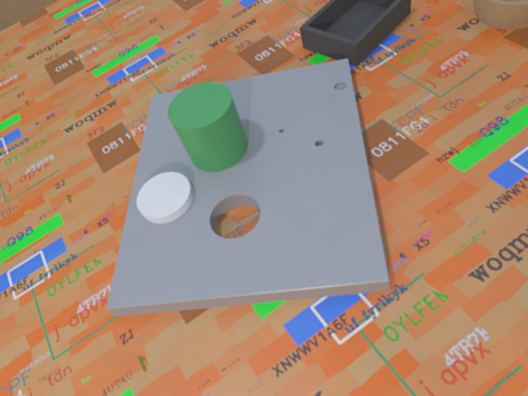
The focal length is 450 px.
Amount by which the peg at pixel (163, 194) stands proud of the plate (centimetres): 0.8cm
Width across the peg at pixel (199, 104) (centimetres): 5.0cm
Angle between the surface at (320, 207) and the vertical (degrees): 90 degrees
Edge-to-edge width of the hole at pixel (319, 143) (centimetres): 0.7cm
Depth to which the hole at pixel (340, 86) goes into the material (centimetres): 0.3cm
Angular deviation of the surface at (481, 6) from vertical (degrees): 6 degrees
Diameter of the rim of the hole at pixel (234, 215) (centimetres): 3.9cm
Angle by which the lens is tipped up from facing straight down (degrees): 38 degrees
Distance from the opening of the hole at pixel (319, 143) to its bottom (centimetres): 0.5cm
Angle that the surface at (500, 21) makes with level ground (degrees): 80 degrees
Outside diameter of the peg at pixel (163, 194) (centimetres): 4.4cm
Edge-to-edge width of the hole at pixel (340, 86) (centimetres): 1.0cm
